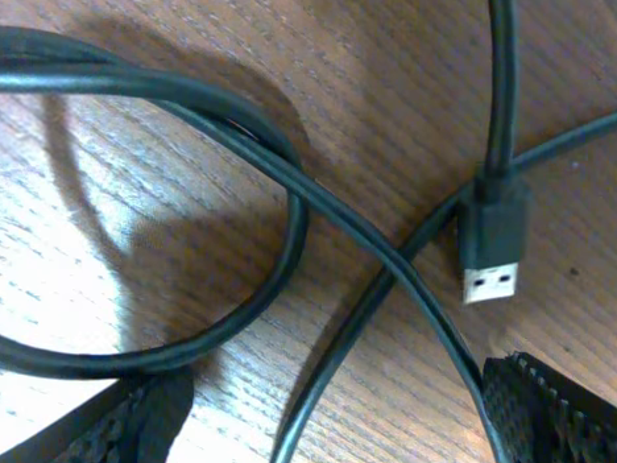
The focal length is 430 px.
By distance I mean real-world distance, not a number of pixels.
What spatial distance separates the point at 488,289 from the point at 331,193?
44mm

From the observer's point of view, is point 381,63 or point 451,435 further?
point 451,435

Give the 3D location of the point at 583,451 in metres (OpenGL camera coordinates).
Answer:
(0.041, -0.033, -0.060)

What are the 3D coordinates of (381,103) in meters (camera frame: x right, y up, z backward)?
(0.016, 0.028, -0.092)

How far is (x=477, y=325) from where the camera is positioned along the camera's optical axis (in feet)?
0.347

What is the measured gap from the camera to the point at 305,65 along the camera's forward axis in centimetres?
8.8

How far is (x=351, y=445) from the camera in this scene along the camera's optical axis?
0.357 feet

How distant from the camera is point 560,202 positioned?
0.332 ft

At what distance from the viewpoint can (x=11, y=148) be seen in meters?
0.086

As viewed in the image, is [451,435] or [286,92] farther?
[451,435]

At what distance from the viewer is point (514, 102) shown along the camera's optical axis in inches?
3.56

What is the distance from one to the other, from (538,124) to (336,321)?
2.60 inches

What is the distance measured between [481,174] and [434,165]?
0.035 feet

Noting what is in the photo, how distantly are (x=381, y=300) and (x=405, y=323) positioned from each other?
1.0 centimetres

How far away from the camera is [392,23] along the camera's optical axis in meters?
0.088

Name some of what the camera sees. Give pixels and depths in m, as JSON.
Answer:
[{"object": "USB plug", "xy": [491, 246], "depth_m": 0.090}]

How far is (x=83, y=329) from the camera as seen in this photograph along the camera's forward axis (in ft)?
0.311
